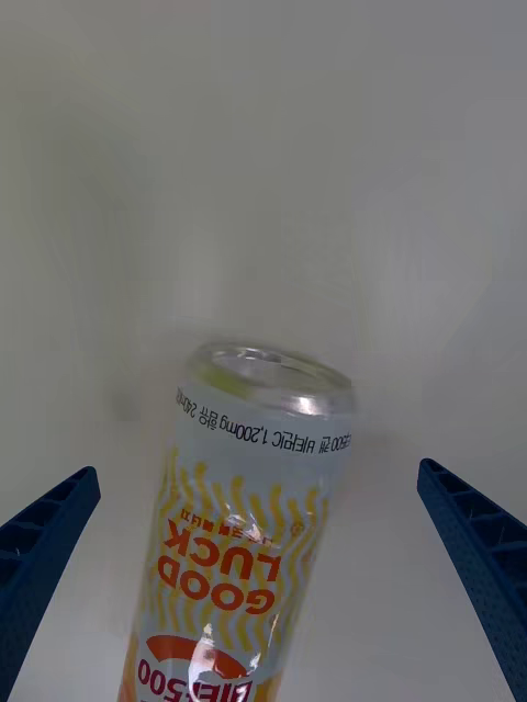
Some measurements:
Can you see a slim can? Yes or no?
yes
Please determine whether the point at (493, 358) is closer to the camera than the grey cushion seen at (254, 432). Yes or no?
I don't see a grey cushion.
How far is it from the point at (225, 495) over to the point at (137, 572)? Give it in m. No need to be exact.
~0.09 meters
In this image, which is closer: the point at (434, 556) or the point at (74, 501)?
The point at (74, 501) is nearer the lens.
